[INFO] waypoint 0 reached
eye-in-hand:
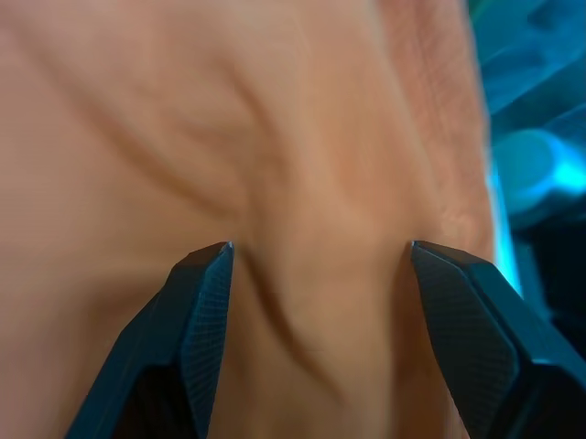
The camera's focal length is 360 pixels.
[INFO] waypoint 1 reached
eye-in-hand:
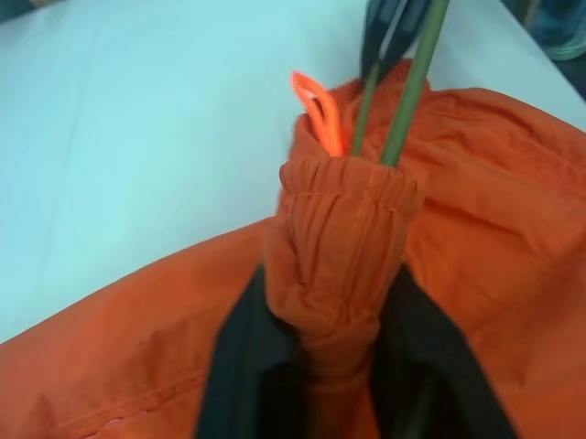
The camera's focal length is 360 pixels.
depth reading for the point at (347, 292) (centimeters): 6.2
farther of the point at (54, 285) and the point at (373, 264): point at (54, 285)
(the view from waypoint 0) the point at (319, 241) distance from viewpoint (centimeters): 9.5
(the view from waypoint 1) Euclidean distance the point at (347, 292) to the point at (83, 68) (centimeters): 46.7
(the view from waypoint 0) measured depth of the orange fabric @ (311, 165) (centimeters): 9.5
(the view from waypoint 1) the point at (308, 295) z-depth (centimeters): 6.2
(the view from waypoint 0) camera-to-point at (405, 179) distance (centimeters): 10.3
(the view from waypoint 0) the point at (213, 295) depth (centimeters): 7.9
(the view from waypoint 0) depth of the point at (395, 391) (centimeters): 9.2
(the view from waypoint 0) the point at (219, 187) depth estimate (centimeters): 9.7
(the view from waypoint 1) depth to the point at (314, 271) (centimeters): 6.3
